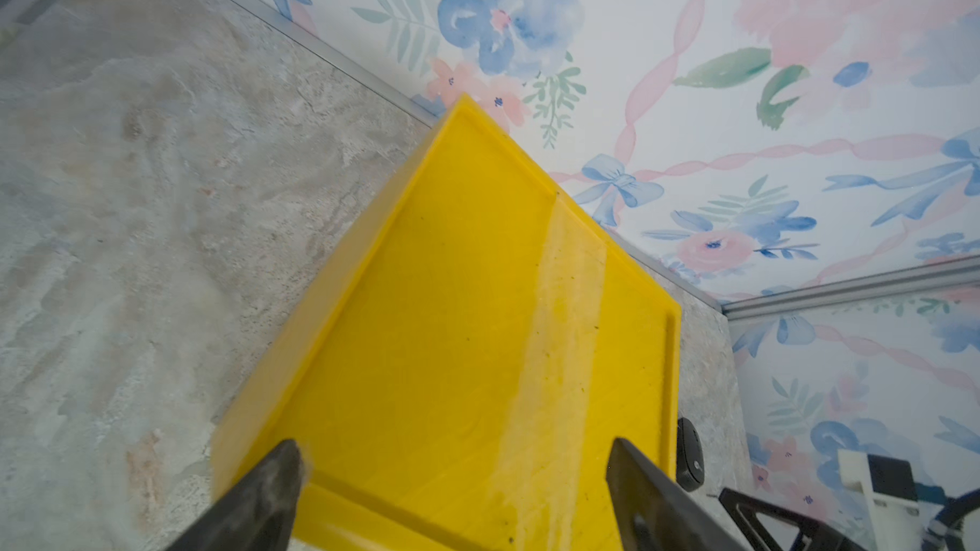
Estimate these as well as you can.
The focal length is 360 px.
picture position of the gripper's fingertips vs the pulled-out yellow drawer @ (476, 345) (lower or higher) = lower
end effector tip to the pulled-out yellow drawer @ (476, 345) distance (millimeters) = 57
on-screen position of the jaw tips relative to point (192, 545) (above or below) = above
